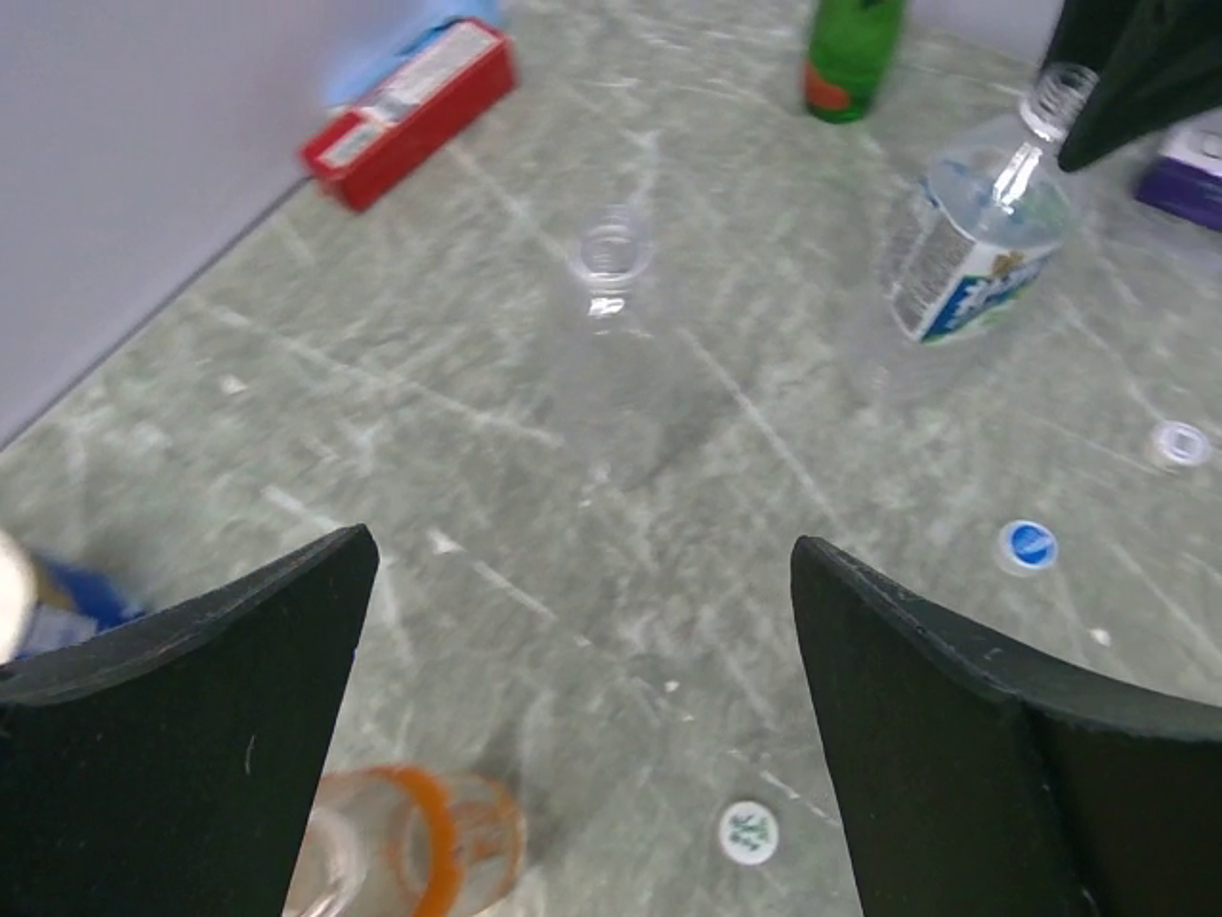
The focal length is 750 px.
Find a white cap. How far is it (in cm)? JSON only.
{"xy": [749, 835], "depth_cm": 37.7}
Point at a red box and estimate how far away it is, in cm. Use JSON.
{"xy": [461, 75], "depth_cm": 57.6}
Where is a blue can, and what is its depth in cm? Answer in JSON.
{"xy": [58, 602], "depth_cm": 36.8}
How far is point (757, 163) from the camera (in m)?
0.58
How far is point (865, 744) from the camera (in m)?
0.11
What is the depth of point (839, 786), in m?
0.12
